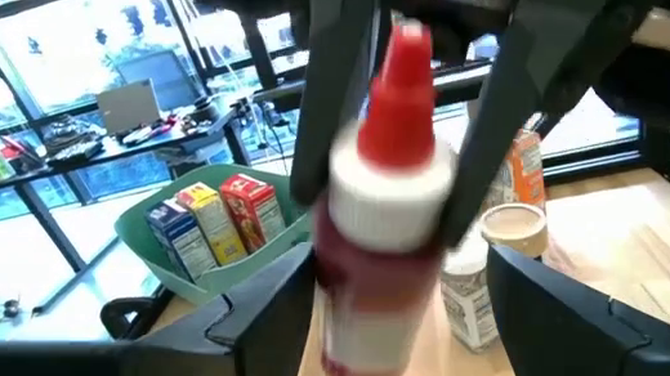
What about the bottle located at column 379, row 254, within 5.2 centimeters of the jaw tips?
yes
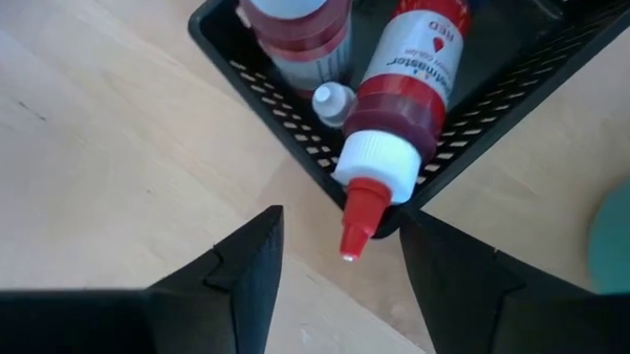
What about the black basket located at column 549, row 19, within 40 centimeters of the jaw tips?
yes
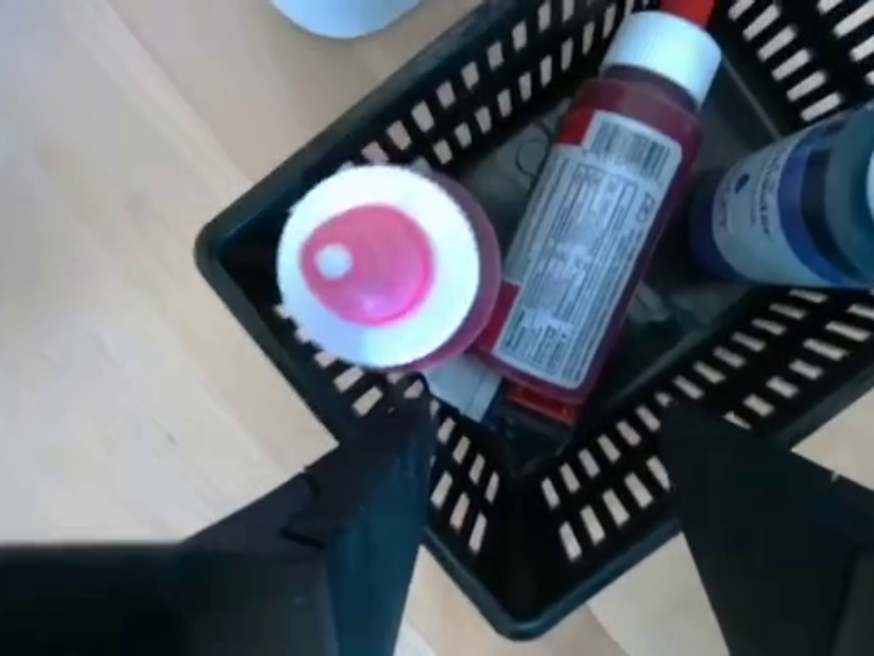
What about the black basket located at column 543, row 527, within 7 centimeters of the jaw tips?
yes
